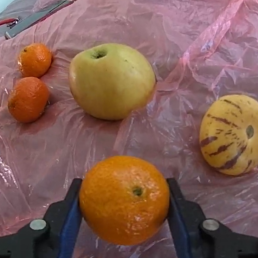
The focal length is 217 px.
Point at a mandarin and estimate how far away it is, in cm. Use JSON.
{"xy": [125, 200], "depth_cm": 9.2}
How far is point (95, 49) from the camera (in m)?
0.173
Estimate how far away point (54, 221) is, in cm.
8.0
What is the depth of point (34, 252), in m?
0.061
